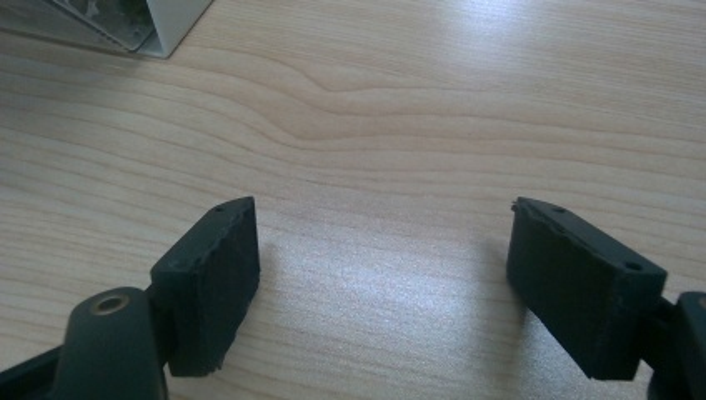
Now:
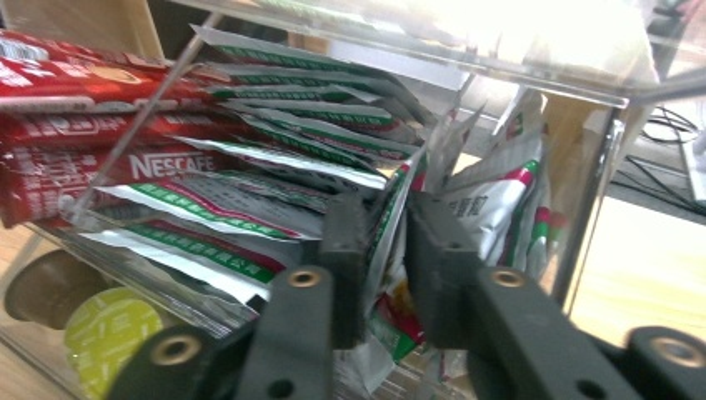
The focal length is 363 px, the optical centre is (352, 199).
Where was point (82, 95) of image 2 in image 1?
out of view
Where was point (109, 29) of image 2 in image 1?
out of view
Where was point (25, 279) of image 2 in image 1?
out of view
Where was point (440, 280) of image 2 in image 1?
on the gripper
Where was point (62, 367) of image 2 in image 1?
out of view
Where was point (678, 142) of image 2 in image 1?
out of view
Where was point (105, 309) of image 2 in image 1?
out of view
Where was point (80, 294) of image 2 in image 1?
out of view
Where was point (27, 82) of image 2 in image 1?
out of view
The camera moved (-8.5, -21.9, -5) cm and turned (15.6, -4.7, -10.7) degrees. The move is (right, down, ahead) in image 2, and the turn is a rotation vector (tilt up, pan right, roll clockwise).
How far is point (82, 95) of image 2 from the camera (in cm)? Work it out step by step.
In image 1: out of view, so can't triangulate
Depth ≈ 9.9 cm
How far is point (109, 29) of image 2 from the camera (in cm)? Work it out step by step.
In image 1: out of view, so can't triangulate
Depth ≈ 22.0 cm
